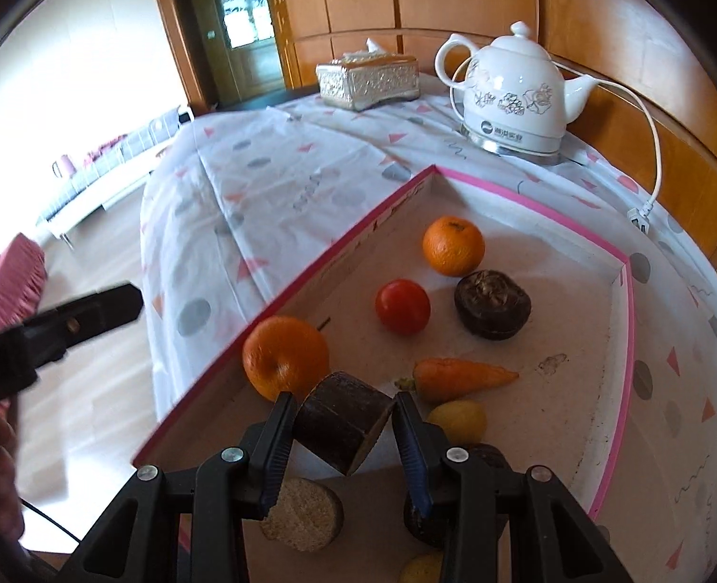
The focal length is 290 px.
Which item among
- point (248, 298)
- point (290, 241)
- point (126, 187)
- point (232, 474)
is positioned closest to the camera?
point (232, 474)

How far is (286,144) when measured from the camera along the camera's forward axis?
1.202 feet

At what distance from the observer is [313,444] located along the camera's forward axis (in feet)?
0.293

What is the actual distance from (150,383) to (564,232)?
996 millimetres

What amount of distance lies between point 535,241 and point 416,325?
0.452 feet

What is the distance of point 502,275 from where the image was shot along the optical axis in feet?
0.496

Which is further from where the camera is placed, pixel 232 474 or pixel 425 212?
pixel 425 212

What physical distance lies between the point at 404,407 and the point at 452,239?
0.102m

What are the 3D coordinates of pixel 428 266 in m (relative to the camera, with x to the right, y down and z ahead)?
(0.046, -0.017, 0.189)

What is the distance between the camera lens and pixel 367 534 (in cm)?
9.4

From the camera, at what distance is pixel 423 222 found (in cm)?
21.7

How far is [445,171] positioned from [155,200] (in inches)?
14.96

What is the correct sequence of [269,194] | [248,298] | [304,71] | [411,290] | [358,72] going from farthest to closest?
[304,71] → [358,72] → [269,194] → [248,298] → [411,290]

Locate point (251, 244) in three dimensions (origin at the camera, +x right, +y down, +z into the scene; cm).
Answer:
(-8.4, -3.8, 22.1)

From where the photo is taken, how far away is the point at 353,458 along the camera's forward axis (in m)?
0.085

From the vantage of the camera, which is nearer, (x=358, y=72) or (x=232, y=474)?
(x=232, y=474)

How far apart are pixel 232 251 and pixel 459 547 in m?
0.232

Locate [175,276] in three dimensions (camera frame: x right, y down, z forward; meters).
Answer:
(-0.154, -0.016, 0.214)

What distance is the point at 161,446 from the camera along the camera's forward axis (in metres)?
0.101

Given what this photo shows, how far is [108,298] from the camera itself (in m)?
0.087

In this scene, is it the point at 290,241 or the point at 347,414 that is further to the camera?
the point at 290,241

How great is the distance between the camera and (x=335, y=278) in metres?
0.177

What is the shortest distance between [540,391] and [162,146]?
7.337 feet
